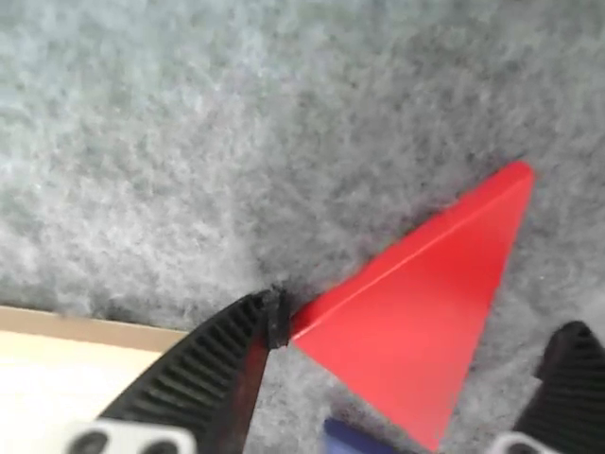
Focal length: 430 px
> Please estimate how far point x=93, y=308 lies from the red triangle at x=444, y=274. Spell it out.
Ten centimetres.
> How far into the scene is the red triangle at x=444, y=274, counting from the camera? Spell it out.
Eleven centimetres.
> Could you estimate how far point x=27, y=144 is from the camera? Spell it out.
Ten centimetres.
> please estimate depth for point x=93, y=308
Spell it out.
Twelve centimetres.
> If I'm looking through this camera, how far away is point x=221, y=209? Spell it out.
Eleven centimetres.
